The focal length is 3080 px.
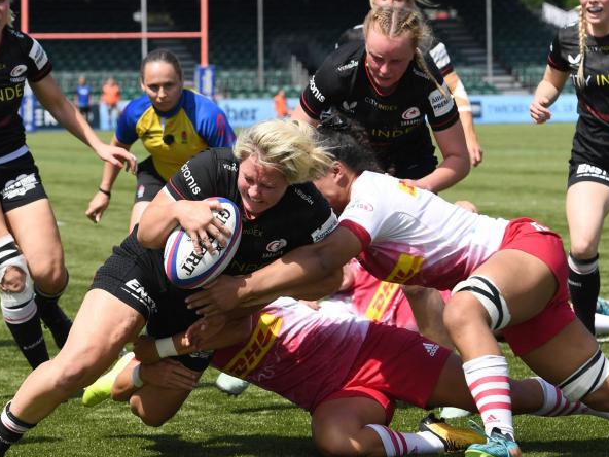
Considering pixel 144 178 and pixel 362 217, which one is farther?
pixel 144 178

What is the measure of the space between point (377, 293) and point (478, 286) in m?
4.70

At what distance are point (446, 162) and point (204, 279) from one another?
3812 millimetres

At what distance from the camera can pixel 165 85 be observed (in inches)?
688

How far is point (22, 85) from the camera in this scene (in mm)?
16137

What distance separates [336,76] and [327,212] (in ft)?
10.6

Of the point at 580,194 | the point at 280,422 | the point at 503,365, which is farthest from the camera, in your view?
the point at 580,194

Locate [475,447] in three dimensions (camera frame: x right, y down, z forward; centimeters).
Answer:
(61, 78, 1100)

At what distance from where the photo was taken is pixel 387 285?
645 inches

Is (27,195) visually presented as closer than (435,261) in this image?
No

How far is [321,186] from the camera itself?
12.5 meters

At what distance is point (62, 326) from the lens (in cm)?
1707

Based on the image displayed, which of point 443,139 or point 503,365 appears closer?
point 503,365

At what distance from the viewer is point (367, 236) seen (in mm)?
11736

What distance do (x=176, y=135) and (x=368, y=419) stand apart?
561 centimetres

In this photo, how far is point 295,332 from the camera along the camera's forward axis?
42.9 feet

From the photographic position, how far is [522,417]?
14.1 meters

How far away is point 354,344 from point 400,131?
2537 millimetres

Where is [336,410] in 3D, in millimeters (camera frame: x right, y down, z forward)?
(132, 738, 12506)

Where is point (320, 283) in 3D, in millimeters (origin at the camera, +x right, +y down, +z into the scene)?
(61, 211, 11820)

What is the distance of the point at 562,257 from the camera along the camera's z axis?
12.2 meters

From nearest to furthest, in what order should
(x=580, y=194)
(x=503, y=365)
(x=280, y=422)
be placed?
(x=503, y=365) < (x=280, y=422) < (x=580, y=194)

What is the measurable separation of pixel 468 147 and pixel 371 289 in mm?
1068
